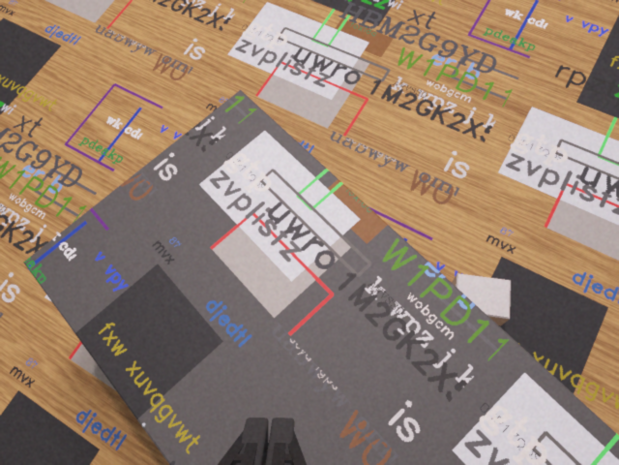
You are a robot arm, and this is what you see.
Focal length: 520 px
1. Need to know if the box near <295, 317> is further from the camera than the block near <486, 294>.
no
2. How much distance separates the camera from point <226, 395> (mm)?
approximately 210 millimetres
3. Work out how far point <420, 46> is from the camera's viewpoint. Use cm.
approximately 37.6 centimetres
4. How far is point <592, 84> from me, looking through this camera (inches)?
approximately 13.8 inches
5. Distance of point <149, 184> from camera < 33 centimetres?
yes
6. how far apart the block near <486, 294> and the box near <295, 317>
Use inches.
approximately 4.8 inches
